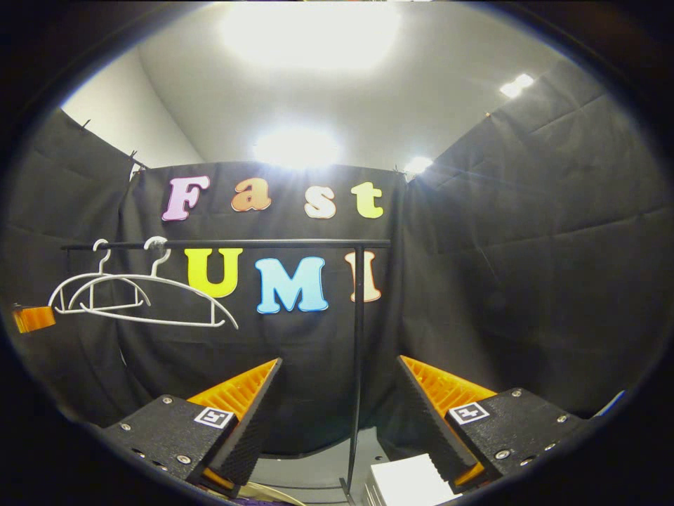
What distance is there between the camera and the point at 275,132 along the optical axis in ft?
8.703

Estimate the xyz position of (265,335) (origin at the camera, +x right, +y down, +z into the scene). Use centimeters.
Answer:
(-35.0, 45.2, 98.5)

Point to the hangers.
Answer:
(140, 299)

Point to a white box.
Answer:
[411,485]

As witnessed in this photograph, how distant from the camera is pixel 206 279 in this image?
1021 millimetres

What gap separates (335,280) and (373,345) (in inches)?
18.01

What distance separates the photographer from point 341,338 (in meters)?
1.075

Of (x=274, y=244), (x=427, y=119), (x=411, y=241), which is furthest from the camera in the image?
(x=427, y=119)

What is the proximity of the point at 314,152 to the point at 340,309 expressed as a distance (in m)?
2.932

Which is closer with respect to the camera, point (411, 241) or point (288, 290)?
point (288, 290)

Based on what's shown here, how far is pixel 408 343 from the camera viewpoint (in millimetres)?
1018

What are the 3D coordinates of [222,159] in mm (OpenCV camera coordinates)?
(-1936, -1797, 3150)

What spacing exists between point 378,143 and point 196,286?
314.4cm

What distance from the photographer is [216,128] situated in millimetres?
2313

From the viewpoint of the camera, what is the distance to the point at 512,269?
56.0 cm

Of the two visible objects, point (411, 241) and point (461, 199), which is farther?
point (411, 241)

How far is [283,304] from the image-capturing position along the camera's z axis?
1.058 meters

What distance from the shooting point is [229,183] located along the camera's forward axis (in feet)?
3.927

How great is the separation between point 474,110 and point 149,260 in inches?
141.69
